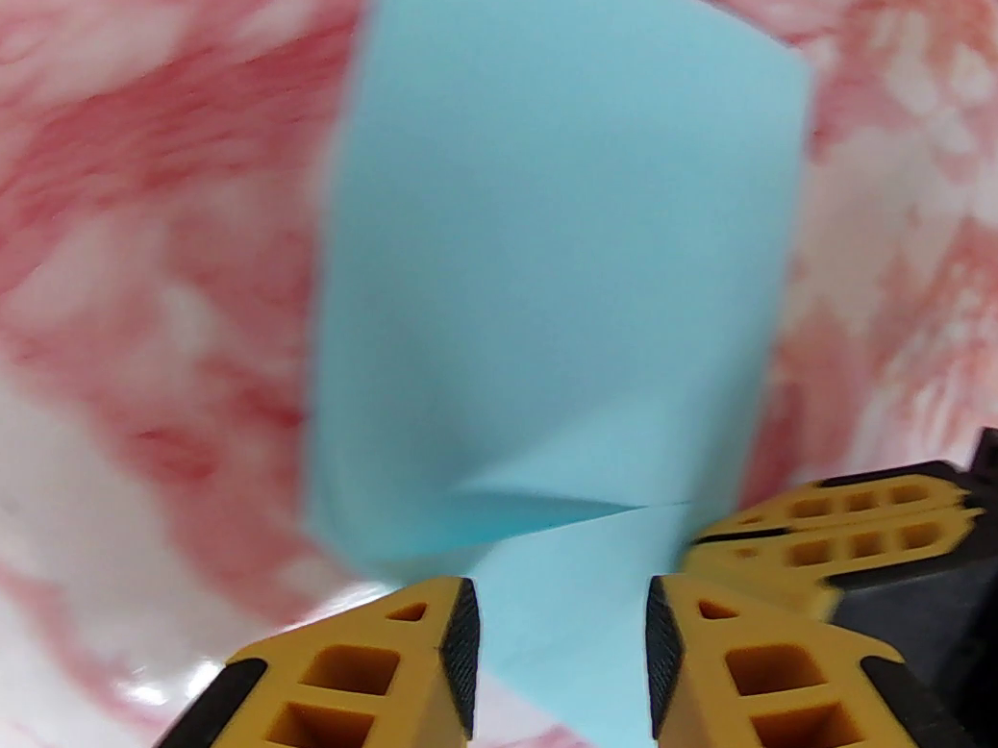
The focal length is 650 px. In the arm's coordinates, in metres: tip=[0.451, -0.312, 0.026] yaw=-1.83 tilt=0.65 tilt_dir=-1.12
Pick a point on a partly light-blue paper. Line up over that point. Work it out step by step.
Partly light-blue paper: pixel (564, 187)
Spot straight below the gripper: (467, 536)
Offset right in the picture ≈ 0.019 m
Offset up in the picture ≈ 0.061 m
Picture right, in the arm's axes = (cos(yaw), sin(yaw)) = (cos(-1.83), sin(-1.83)) = (-0.256, -0.967)
Picture up, in the arm's axes = (-sin(yaw), cos(yaw)) = (0.967, -0.256)
Move = offset right · picture right + offset up · picture up = 0.019 · (-0.256, -0.967) + 0.061 · (0.967, -0.256) = (0.054, -0.034) m
New position = tip + move = (0.451, -0.312) + (0.054, -0.034) = (0.505, -0.346) m
Distance to move = √(0.054² + (-0.034)²) = 0.064 m
Lined up already (within 0.02 m)? 0.064 ≥ 0.02, so no
